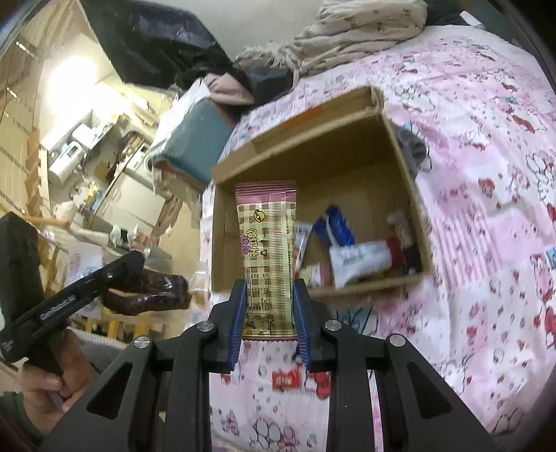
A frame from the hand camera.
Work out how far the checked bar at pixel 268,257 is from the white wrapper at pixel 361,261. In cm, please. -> 15.3 centimetres
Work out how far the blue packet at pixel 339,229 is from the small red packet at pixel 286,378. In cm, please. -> 21.7 centimetres
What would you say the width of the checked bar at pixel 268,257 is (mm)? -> 30 millimetres
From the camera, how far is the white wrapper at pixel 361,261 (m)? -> 0.227 metres
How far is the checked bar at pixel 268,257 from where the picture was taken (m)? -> 0.119 metres
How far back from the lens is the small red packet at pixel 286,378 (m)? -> 0.250 metres
